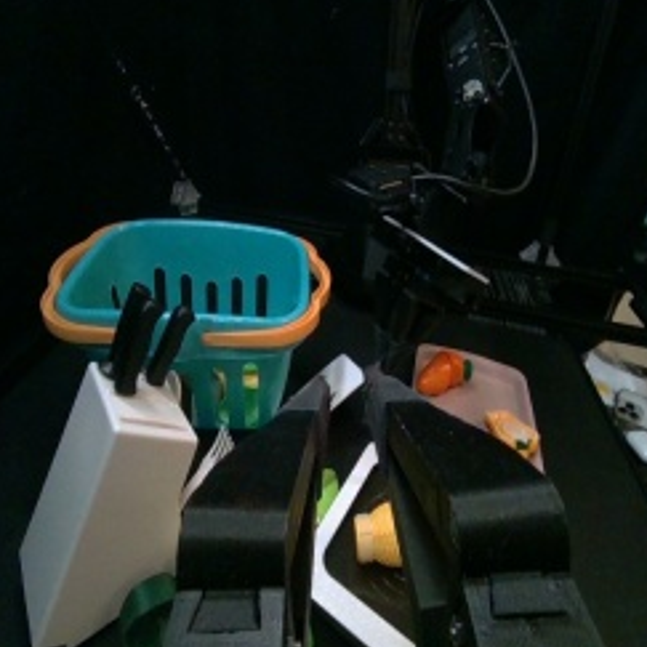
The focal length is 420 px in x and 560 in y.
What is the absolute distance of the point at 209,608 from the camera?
0.228ft

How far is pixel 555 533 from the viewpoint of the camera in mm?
70

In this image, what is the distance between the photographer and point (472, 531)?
7.0cm

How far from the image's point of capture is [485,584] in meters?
0.070

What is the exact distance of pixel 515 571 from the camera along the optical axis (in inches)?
2.76

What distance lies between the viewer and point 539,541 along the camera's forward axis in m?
0.070

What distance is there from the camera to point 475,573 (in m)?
0.070

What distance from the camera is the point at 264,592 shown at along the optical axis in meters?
0.070
